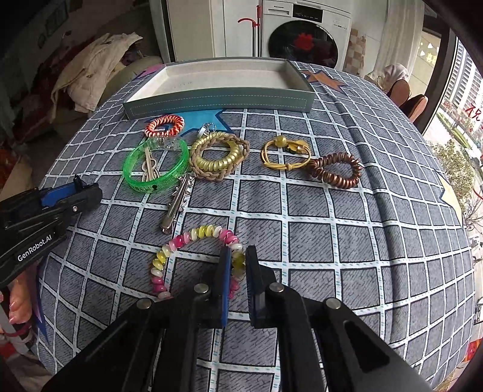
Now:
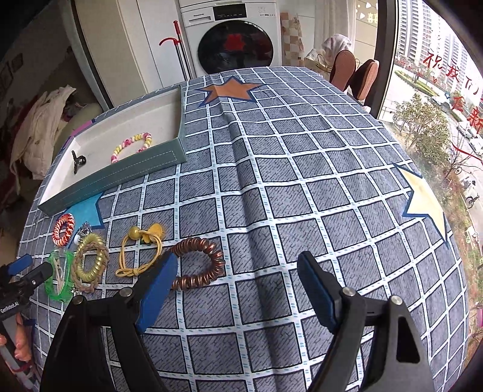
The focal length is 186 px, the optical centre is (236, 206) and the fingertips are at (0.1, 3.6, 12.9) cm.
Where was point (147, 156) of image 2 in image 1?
[281, 94]
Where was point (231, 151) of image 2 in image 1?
[342, 119]
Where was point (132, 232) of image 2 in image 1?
[279, 139]
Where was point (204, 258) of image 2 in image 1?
[343, 171]
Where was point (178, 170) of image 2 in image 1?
[305, 116]
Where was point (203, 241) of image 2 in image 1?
[350, 156]
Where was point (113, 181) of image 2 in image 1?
[238, 102]
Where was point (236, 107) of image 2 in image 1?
[334, 93]
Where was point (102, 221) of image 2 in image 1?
[230, 128]
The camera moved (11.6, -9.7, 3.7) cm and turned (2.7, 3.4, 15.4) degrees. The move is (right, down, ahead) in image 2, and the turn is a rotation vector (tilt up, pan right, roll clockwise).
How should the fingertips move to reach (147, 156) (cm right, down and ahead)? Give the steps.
Match in image 1: (281, 94)
Lens distortion: too large to triangulate
Depth ≈ 18.8 cm
Right of the camera ≈ -10.0 cm
Down from the camera ≈ -5.6 cm
From the fingertips = (right, down, depth) − fingertips = (-10.0, -5.6, 18.8) − (0.1, 3.6, 12.9) = (-10.1, -9.2, 5.9) cm
Between the fingers? no
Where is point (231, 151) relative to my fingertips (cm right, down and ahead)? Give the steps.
Match in image 1: (342, 119)
Lens distortion: too large to triangulate
Depth ≈ 21.3 cm
Right of the camera ≈ -0.5 cm
Down from the camera ≈ -6.5 cm
From the fingertips = (right, down, depth) − fingertips = (-0.5, -6.5, 21.3) − (0.1, 3.6, 12.9) = (-0.6, -10.1, 8.4) cm
Between the fingers? no
